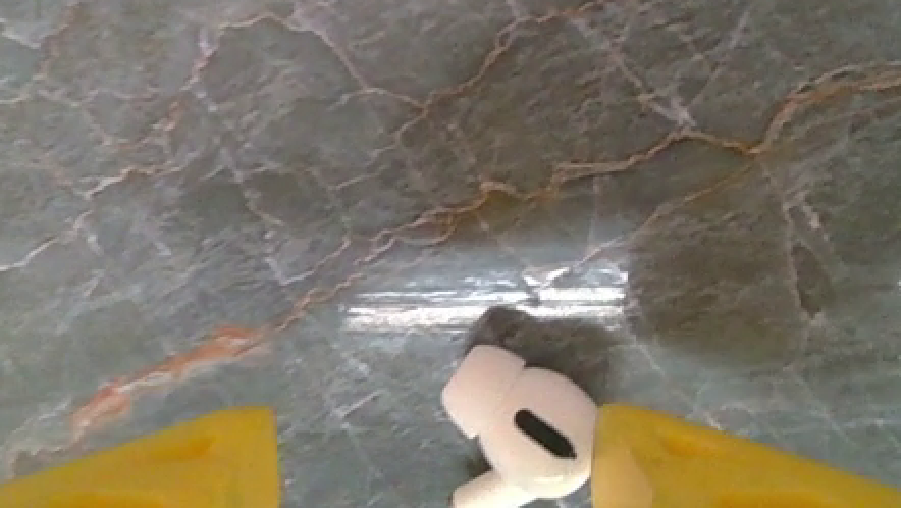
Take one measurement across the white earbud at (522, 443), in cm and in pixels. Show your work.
True size ≈ 1.9 cm
Opposite edges: (514, 356), (528, 500)
Size in pixels = √((528 − 514)² + (500 − 356)²) = 145 px
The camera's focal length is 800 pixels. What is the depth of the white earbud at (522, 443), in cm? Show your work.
Distance = focal length × true size ÷ size in pixels = 800 × 1.9 ÷ 145 = 10.5 cm
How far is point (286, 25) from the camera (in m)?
0.106
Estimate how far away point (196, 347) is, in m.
0.133
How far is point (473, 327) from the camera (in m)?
0.113
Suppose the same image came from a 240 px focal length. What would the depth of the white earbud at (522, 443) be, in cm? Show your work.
Distance = focal length × true size ÷ size in pixels = 240 × 1.9 ÷ 145 = 3.1 cm
